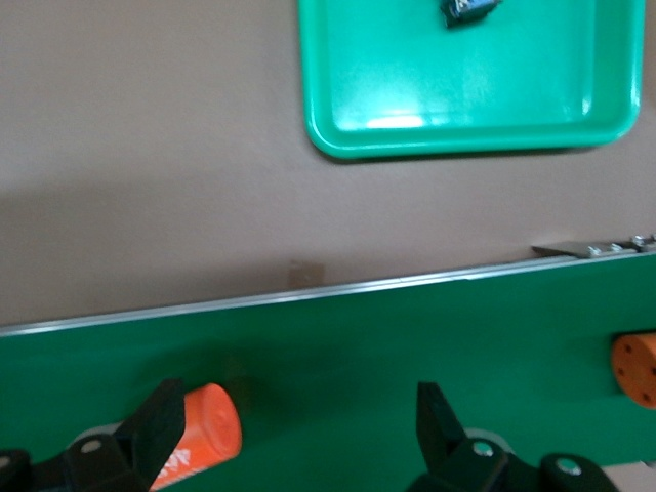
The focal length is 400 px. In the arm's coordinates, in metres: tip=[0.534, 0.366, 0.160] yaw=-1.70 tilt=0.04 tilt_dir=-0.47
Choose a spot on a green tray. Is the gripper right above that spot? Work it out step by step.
Green tray: at (543, 76)
Where the gripper would land: (310, 328)
Offset right in the picture ≈ 0.189 m
Offset up in the picture ≈ 0.182 m
Picture right, in the arm's axes = (cos(yaw), sin(yaw)) = (cos(-1.70), sin(-1.70)) = (-0.129, -0.992)
Picture up, in the arm's axes = (-sin(yaw), cos(yaw)) = (0.992, -0.129)
Move = offset right × picture right + offset up × picture up = 0.189 × (-0.129, -0.992) + 0.182 × (0.992, -0.129) = (0.156, -0.211) m
New position = tip + move = (0.534, 0.366) + (0.156, -0.211) = (0.690, 0.155) m
Length of the move = √(0.156² + (-0.211)²) = 0.262 m
Lined up (within 0.02 m)? 0.262 ≥ 0.02, so no
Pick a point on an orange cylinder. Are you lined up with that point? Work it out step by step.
Orange cylinder: at (633, 351)
Where the gripper would land: (310, 328)
Offset right in the picture ≈ 0.209 m
Offset up in the picture ≈ -0.017 m
Picture right, in the arm's axes = (cos(yaw), sin(yaw)) = (cos(-1.70), sin(-1.70)) = (-0.129, -0.992)
Picture up, in the arm's axes = (-sin(yaw), cos(yaw)) = (0.992, -0.129)
Move = offset right × picture right + offset up × picture up = 0.209 × (-0.129, -0.992) + (-0.017) × (0.992, -0.129) = (-0.044, -0.205) m
New position = tip + move = (0.534, 0.366) + (-0.044, -0.205) = (0.490, 0.161) m
Length of the move = √((-0.044)² + (-0.205)²) = 0.210 m
Lined up (within 0.02 m)? 0.210 ≥ 0.02, so no
